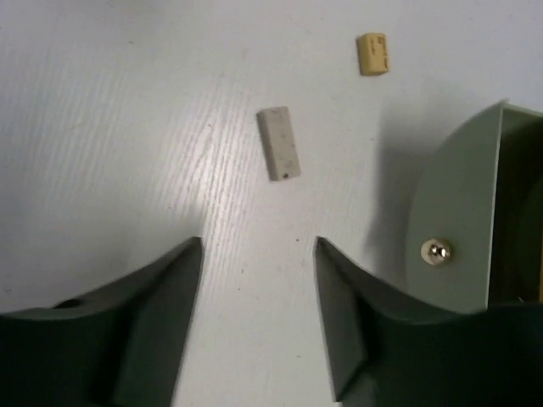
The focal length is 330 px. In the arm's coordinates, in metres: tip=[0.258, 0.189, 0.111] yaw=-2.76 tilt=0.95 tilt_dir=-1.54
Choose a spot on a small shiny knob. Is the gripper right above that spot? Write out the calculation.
Small shiny knob: at (436, 252)
Where the gripper would land: (203, 229)
Error right in the picture ≈ 0.168 m
Error up in the picture ≈ -0.018 m
Picture right, in the arm's axes = (cos(yaw), sin(yaw)) = (cos(-2.76), sin(-2.76)) = (-0.928, -0.372)
Picture up, in the arm's axes = (-sin(yaw), cos(yaw)) = (0.372, -0.928)
Move = error right · picture right + error up · picture up = 0.168 · (-0.928, -0.372) + (-0.018) · (0.372, -0.928) = (-0.163, -0.046) m
Goal = tip + move = (0.258, 0.189) + (-0.163, -0.046) = (0.095, 0.143) m
Distance to move = √((-0.163)² + (-0.046)²) = 0.169 m
Lined up (within 0.02 m)? 0.169 ≥ 0.02, so no
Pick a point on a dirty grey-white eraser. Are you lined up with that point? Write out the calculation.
Dirty grey-white eraser: at (274, 120)
Where the gripper would land: (203, 229)
Error right in the picture ≈ 0.052 m
Error up in the picture ≈ 0.081 m
Picture right, in the arm's axes = (cos(yaw), sin(yaw)) = (cos(-2.76), sin(-2.76)) = (-0.928, -0.372)
Picture up, in the arm's axes = (-sin(yaw), cos(yaw)) = (0.372, -0.928)
Move = error right · picture right + error up · picture up = 0.052 · (-0.928, -0.372) + 0.081 · (0.372, -0.928) = (-0.018, -0.095) m
Goal = tip + move = (0.258, 0.189) + (-0.018, -0.095) = (0.240, 0.094) m
Distance to move = √((-0.018)² + (-0.095)²) = 0.097 m
Lined up (within 0.02 m)? 0.097 ≥ 0.02, so no
